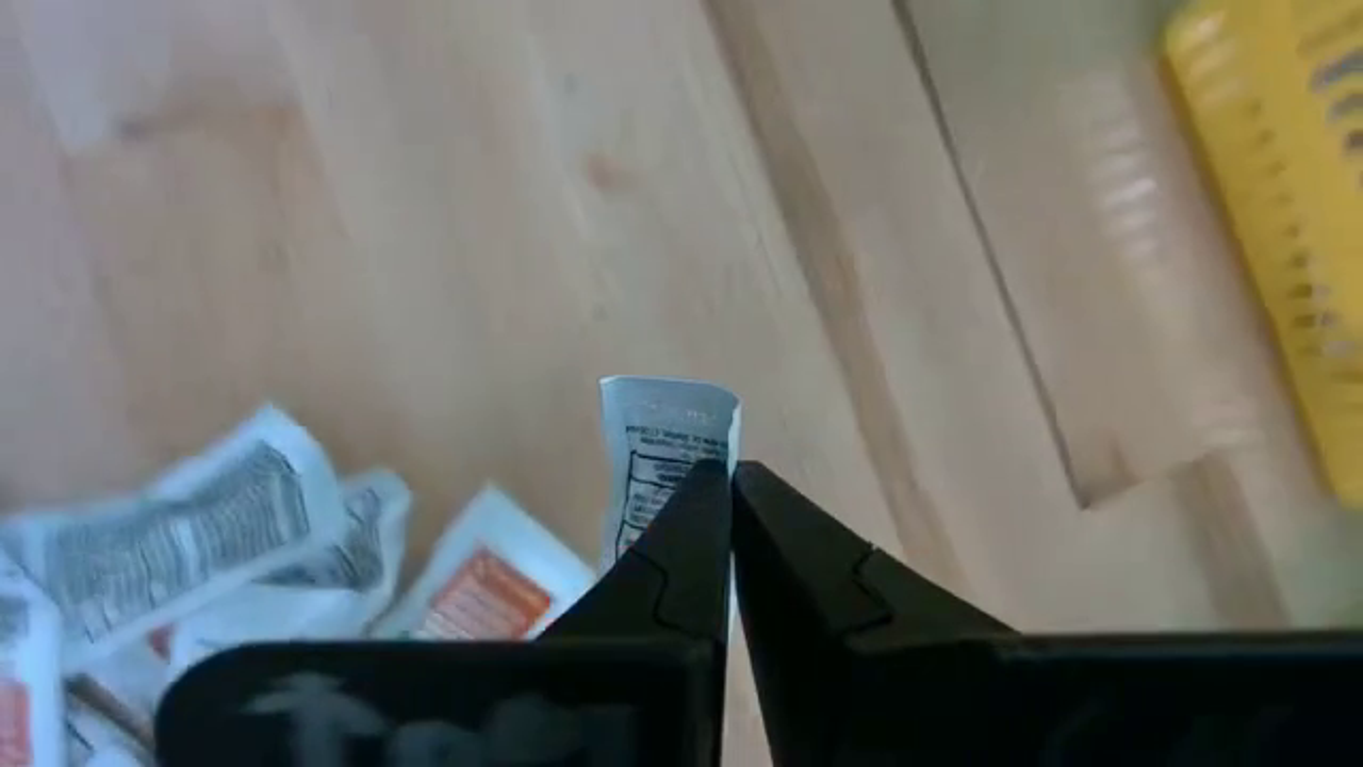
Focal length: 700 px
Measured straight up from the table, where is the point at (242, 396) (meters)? 0.000 m
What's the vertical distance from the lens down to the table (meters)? 0.145 m
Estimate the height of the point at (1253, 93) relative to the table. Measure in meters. 0.022 m
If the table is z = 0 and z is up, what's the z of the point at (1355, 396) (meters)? 0.018 m
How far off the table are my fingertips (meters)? 0.038 m
